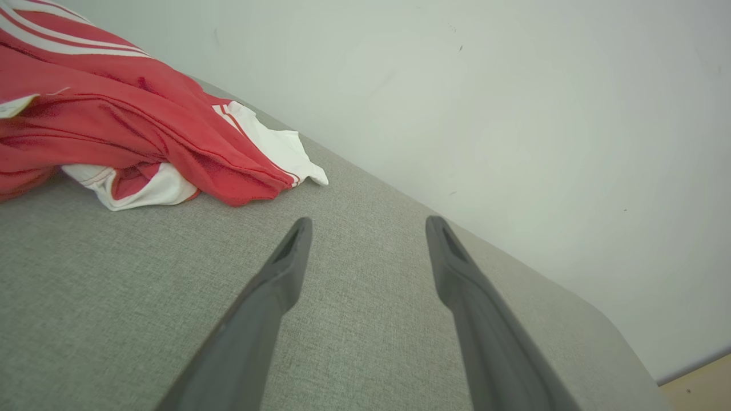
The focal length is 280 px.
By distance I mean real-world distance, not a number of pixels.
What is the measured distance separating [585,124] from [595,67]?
0.356ft

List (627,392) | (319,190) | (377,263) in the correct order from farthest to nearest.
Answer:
(627,392) → (319,190) → (377,263)

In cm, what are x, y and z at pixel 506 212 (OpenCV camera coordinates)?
(34.3, -1.2, 67.0)

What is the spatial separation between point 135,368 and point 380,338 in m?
0.162

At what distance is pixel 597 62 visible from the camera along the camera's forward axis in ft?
1.654

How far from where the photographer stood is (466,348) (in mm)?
70

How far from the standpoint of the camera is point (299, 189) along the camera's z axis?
0.310 metres

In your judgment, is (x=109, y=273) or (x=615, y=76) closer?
(x=109, y=273)

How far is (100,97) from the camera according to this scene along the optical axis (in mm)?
169

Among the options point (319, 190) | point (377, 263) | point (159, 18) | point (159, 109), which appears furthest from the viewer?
point (159, 18)

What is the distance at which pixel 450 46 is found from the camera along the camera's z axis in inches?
19.75

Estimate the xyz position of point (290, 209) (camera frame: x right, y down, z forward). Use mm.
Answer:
(-77, -8, 279)

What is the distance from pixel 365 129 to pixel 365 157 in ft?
0.201

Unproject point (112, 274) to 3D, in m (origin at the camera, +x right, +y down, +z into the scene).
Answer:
(-0.156, 0.035, 0.162)

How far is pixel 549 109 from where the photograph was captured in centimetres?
55.0

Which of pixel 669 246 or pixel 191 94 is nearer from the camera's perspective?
pixel 191 94

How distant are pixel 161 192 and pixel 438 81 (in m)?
0.505

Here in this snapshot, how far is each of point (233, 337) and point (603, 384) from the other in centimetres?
50.8

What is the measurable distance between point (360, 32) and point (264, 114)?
0.235 meters

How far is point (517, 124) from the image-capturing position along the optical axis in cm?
56.7

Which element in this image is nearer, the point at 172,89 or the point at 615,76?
the point at 172,89

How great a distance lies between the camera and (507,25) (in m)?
0.482

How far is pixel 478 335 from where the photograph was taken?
6.5 centimetres
